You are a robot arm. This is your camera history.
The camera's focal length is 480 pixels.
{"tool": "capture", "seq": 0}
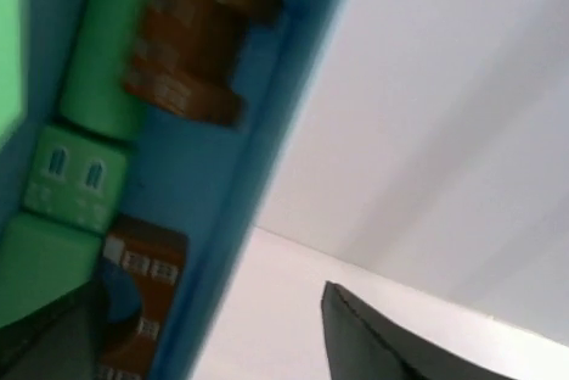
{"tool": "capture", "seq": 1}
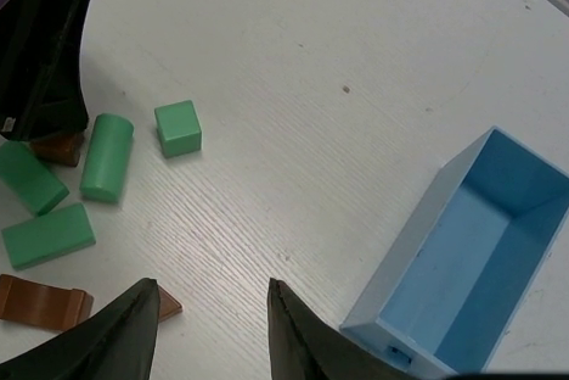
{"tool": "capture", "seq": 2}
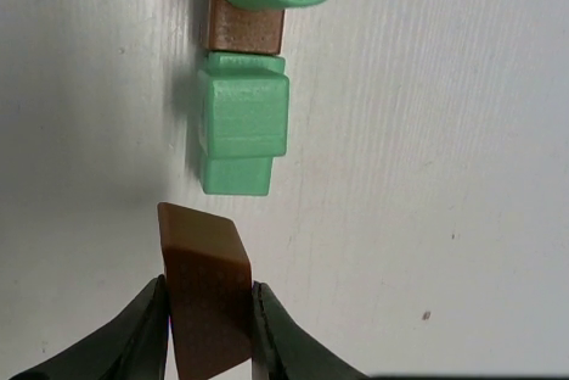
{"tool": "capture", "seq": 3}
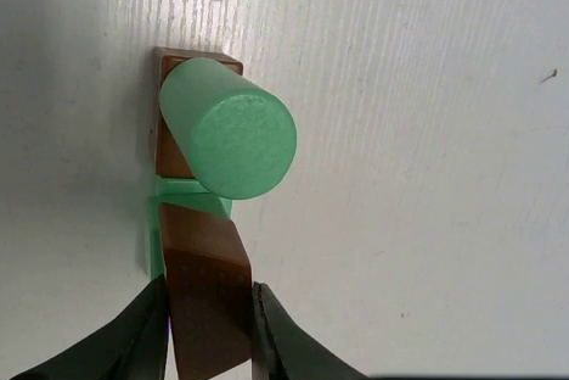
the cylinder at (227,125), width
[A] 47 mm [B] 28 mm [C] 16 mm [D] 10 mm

[B] 28 mm

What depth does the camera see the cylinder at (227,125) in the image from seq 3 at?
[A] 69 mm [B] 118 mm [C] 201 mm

[B] 118 mm

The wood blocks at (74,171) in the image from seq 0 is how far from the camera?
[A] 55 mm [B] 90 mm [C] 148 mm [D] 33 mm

[C] 148 mm

